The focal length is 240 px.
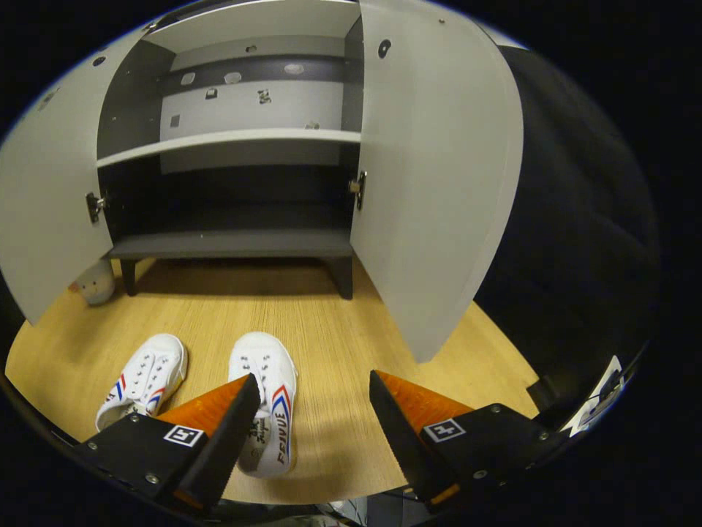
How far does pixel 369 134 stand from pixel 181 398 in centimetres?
45.0

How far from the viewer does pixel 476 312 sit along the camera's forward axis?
43.0cm

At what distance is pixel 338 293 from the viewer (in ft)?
1.400

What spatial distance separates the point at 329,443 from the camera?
17.9cm

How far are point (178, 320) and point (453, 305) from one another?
0.385m

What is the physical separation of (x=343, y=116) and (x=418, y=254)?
1.452 feet

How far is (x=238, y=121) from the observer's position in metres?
0.396

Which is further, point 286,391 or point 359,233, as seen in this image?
point 359,233

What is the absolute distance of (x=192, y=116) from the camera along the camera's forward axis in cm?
34.6

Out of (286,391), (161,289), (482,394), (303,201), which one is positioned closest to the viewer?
(286,391)

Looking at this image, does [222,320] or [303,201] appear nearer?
[222,320]

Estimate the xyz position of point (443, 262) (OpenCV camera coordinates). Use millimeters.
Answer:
(69, -1, 165)

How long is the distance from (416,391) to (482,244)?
0.338ft

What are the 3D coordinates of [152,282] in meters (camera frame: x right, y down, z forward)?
(-0.415, 0.043, 0.365)

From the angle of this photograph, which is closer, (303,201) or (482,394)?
(482,394)

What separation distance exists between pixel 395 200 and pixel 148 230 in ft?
1.508

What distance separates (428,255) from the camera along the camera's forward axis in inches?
7.18

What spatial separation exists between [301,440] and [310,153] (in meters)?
0.648

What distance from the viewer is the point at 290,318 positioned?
0.351 meters

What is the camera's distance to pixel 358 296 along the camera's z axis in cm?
42.8

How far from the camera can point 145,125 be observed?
0.294m

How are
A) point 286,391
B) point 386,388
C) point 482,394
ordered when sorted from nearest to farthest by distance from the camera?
point 386,388 < point 286,391 < point 482,394

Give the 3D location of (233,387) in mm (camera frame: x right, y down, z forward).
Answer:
(-66, 85, 109)
